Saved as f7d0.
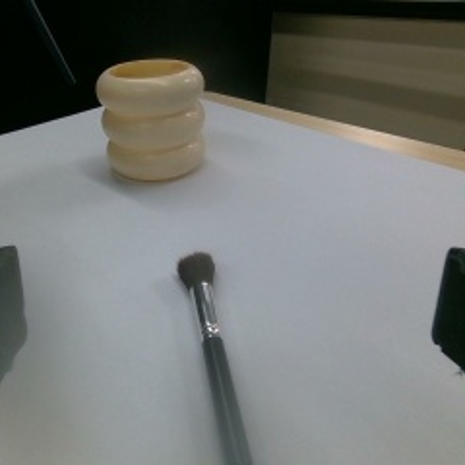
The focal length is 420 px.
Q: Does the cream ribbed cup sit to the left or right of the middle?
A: Left
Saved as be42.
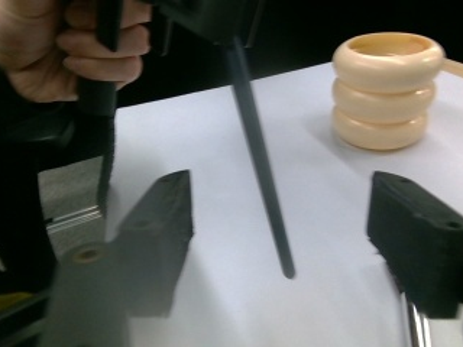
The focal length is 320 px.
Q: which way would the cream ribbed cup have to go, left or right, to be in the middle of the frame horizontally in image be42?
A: Left
